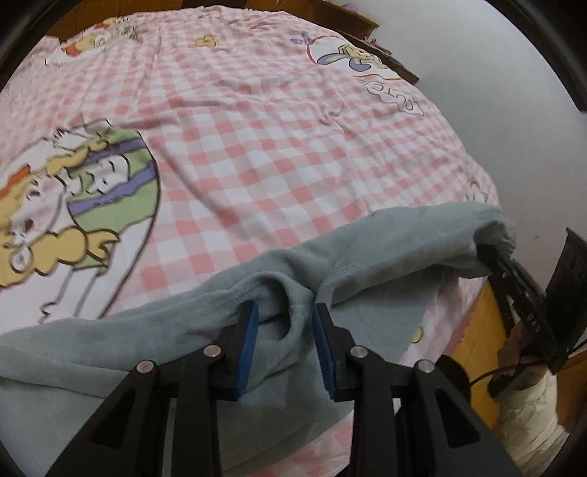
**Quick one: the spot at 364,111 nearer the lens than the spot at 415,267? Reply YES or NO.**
NO.

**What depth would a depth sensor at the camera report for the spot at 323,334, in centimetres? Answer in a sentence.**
In this image, the depth of the spot at 323,334 is roughly 9.3 cm.

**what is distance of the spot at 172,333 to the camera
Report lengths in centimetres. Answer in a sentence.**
The spot at 172,333 sits 11.2 cm from the camera.

